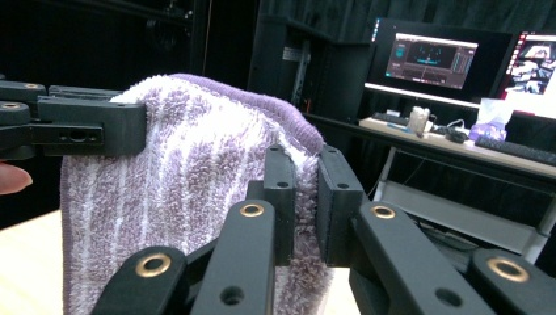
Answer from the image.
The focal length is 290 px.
Query: i need the depth for the towel at 197,190
Answer in inches. Tell me briefly.
Result: 4.3 inches.
Query: Please identify which of the spot at pixel 193,100 and the spot at pixel 367,133 is nearest the camera. Tell me briefly.
Result: That's the spot at pixel 193,100.
Query: For this photo, is the spot at pixel 71,281 or the spot at pixel 429,155 closer to the camera? Tell me briefly.
Result: That's the spot at pixel 71,281.
Query: distance from camera to the spot at pixel 453,53, in inches? Tell me briefly.
Result: The camera is 54.5 inches from the spot at pixel 453,53.
Query: what is distance of the spot at pixel 87,109 to the camera
Answer in inches. Tell me briefly.
Result: 4.6 inches from the camera.
Query: Can you tell how far the spot at pixel 319,247 is from the camera, in inches? Tell me briefly.
Result: Looks like 3.7 inches.
